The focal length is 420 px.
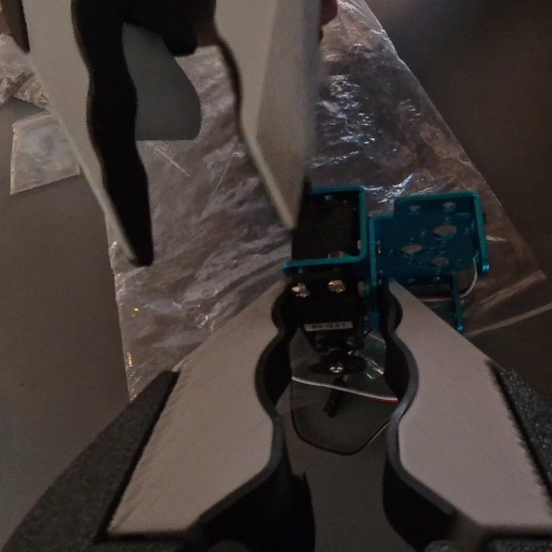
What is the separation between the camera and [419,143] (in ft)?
0.668

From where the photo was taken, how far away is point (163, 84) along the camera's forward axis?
162 millimetres

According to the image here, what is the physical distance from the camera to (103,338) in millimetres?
200

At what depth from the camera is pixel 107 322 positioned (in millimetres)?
203

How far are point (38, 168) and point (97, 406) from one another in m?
0.150

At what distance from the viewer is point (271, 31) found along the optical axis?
0.345 ft

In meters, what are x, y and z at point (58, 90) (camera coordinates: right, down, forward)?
(-0.058, -0.050, 0.135)

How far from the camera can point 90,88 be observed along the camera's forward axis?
12.9 centimetres

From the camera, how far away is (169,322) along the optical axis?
0.194 metres

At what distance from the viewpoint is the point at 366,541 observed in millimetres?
130

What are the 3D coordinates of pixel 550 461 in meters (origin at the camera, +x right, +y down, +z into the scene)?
(0.048, 0.032, 0.063)
